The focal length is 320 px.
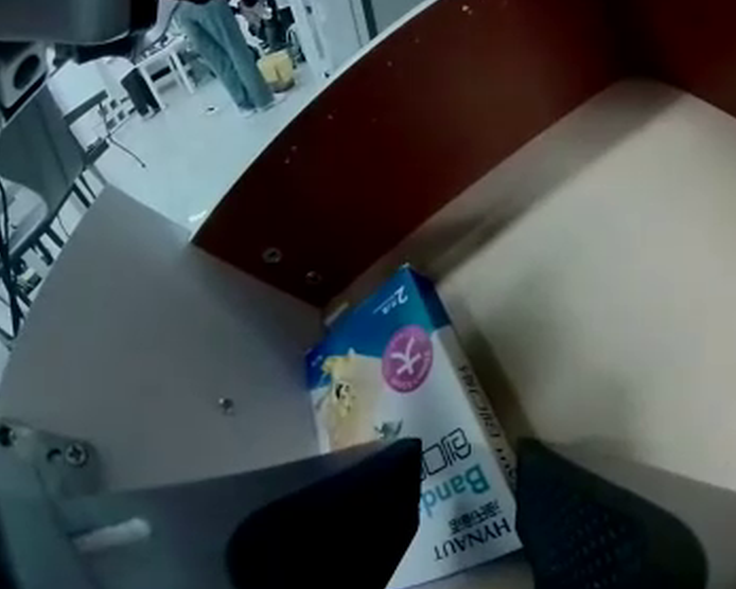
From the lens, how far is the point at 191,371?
0.475 feet

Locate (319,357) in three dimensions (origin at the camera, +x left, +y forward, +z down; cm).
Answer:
(3.0, 20.0, 3.8)

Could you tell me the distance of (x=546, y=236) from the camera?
143mm

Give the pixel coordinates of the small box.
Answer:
[397, 382]

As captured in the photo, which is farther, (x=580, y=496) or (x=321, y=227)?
(x=321, y=227)

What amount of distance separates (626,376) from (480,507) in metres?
0.082

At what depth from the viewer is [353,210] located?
0.627ft

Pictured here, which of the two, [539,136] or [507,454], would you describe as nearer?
[507,454]

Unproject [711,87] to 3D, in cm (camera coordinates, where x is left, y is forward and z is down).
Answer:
(-16.3, 8.2, -11.0)

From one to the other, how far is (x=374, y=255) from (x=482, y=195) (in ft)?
0.269

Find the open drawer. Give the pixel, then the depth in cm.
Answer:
(427, 96), 14.6 cm

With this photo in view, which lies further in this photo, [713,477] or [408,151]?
[408,151]

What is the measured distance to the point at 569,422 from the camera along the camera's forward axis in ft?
0.347

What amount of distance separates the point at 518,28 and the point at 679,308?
0.516 ft

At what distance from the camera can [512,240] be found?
0.157 metres

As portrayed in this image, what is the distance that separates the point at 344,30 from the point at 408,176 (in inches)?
15.56

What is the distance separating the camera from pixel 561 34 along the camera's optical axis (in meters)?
0.122

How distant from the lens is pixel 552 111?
0.514 feet

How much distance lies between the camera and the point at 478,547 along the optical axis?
109 millimetres
